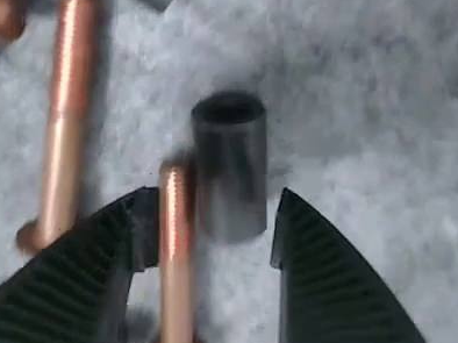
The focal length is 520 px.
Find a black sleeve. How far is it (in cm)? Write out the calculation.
Location: (228, 166)
Edges: (227, 91), (237, 242)
Apparent span = sqrt((237 - 227)^2 + (242 - 91)^2) = 151 px
Actual span ≈ 3.8 cm
Distance = focal length * actual span / apparent span = 520 * 3.8 / 151 = 13.1 cm
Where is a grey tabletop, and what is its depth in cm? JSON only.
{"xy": [400, 72], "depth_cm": 13.1}
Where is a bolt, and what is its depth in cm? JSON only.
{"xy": [176, 271], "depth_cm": 14.7}
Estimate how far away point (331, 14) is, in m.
0.12
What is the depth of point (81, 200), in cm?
14.8
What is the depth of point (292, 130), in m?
0.14
